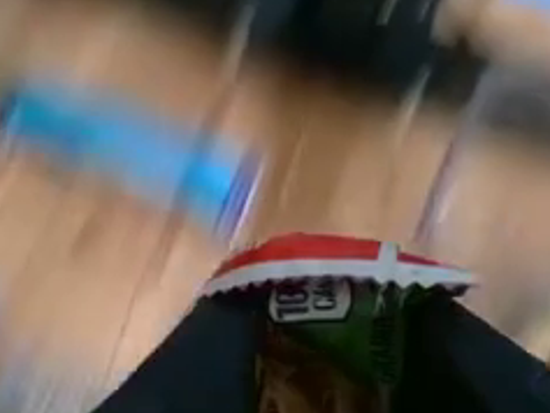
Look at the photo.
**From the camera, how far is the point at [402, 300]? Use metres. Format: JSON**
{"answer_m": 0.093}

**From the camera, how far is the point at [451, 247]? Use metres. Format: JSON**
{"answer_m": 0.396}

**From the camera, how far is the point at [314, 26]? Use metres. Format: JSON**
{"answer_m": 0.446}

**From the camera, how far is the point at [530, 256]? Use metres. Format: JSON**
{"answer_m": 0.406}

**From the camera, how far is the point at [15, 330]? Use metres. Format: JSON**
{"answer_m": 0.304}

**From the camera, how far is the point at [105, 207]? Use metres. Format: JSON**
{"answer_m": 0.355}

